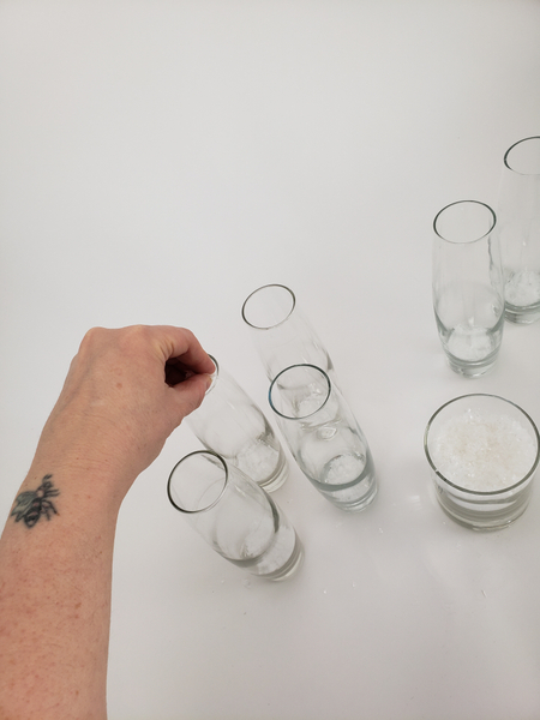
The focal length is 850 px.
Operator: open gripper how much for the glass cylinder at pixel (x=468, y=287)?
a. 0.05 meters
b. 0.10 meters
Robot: a
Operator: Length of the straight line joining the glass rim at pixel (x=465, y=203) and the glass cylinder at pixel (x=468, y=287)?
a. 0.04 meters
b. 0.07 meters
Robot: b
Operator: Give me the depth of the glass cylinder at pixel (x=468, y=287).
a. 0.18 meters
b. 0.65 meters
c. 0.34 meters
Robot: b
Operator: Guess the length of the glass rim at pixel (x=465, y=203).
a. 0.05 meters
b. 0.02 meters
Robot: a
